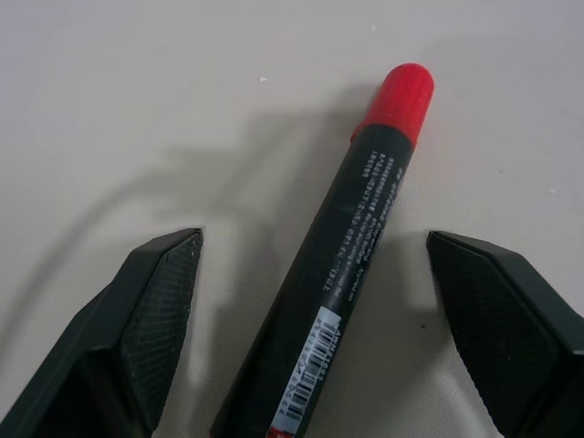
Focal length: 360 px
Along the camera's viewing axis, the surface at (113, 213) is 11.2 cm out.
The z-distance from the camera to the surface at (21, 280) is 10.3 cm.
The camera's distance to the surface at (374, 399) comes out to 8.8 cm.
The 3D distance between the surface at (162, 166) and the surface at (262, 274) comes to 5.1 cm.
